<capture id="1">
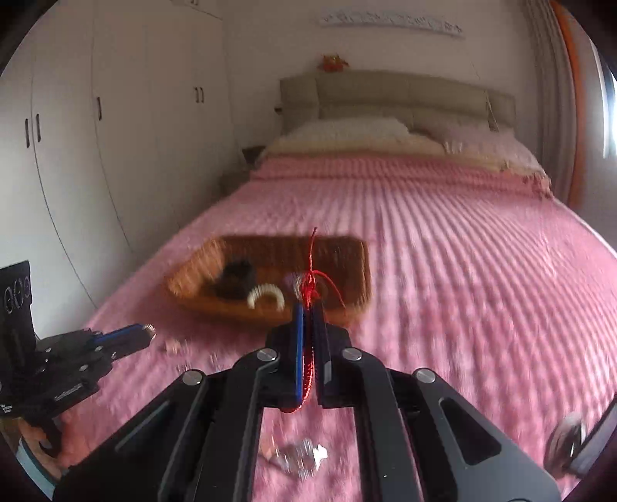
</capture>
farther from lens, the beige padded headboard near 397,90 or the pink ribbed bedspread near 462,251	the beige padded headboard
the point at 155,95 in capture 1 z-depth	37.9 inches
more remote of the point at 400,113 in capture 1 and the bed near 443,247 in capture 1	the point at 400,113 in capture 1
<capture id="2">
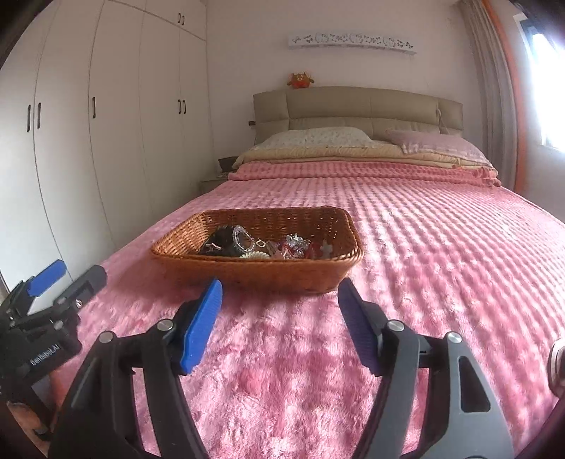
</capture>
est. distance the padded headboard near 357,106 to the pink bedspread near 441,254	61.4 inches
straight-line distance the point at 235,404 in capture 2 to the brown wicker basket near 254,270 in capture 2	5.6 inches
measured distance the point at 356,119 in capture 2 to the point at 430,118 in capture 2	26.6 inches
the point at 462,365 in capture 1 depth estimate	8.7 inches
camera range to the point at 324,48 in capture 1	52.5 inches
